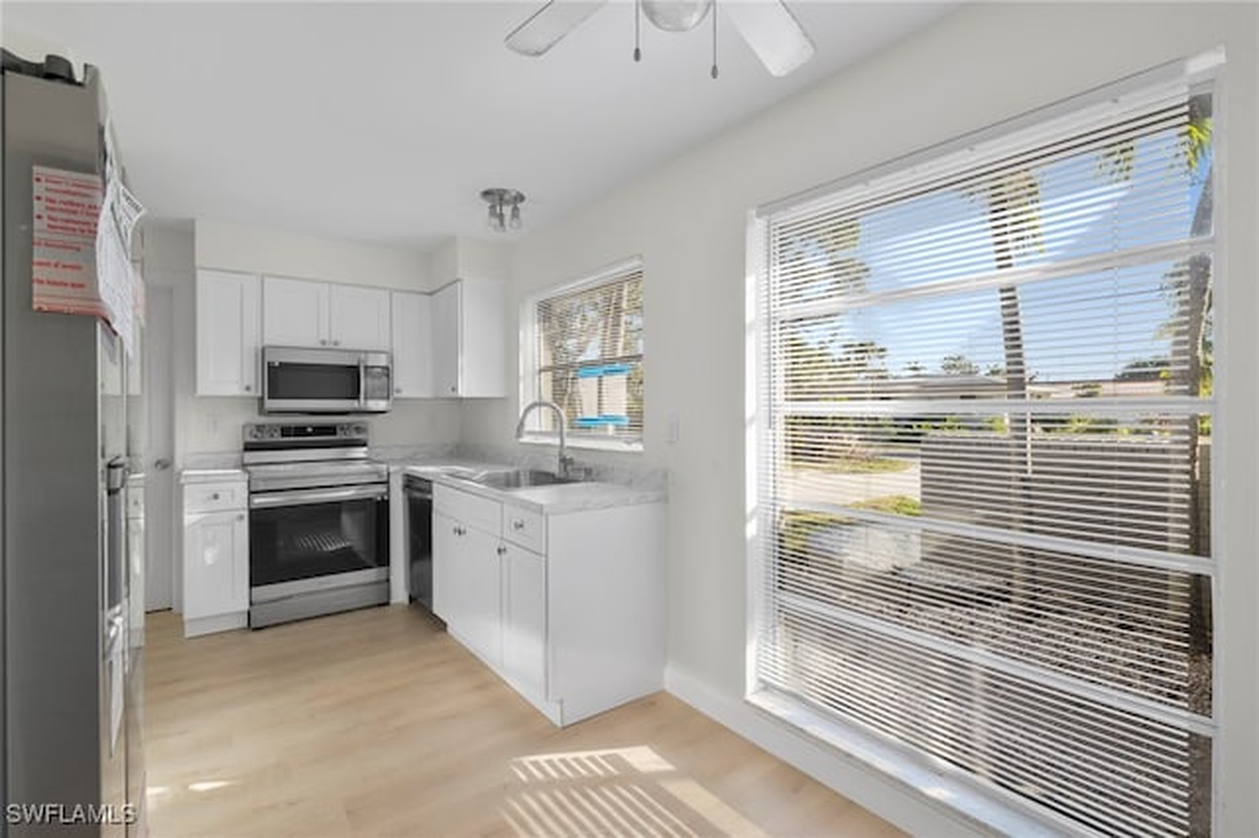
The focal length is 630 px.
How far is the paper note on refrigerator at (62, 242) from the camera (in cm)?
86.1
